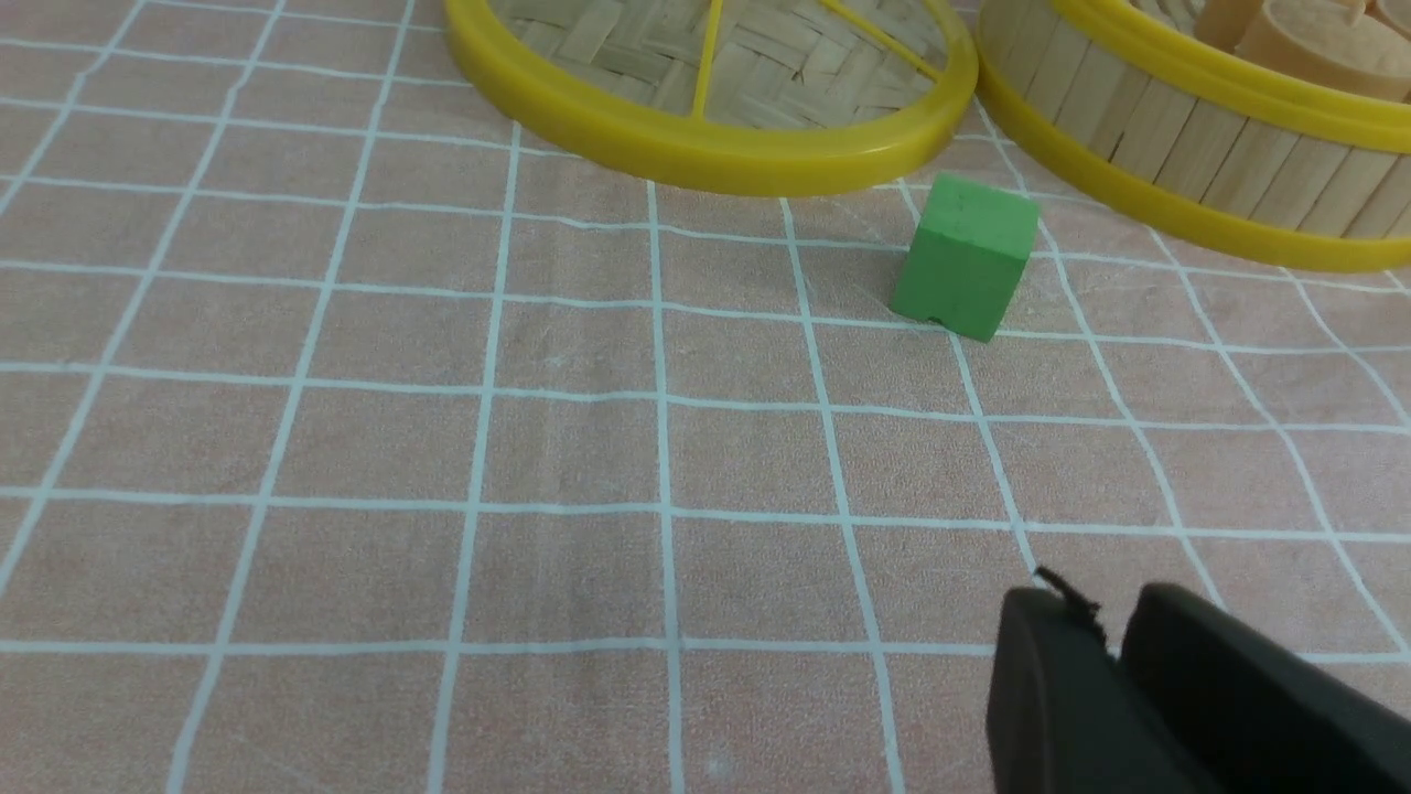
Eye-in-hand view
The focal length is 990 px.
Which of these two is further from the camera: the basket located at (1247, 158), the green foam cube? The basket.
Would the green foam cube go between two walls 2 inches apart? (yes/no) Yes.
